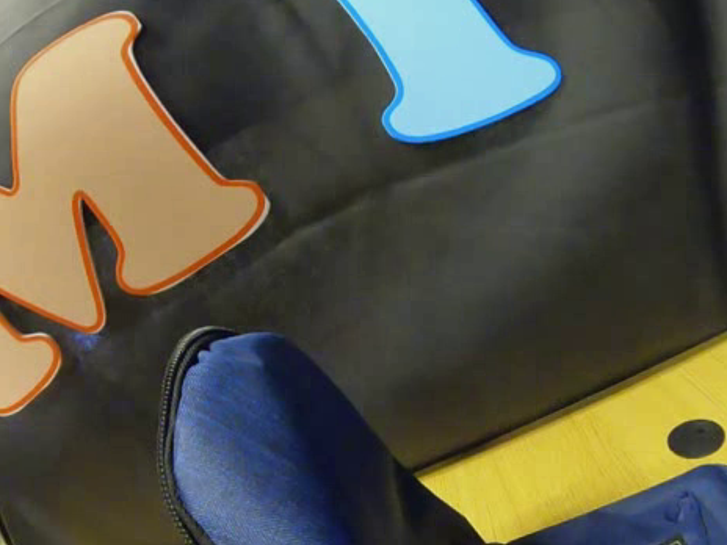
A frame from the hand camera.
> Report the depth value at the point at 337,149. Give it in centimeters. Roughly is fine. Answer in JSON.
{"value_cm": 39}
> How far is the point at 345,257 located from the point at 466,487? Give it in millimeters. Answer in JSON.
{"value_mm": 272}
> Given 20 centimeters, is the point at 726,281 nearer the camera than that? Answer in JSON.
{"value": false}
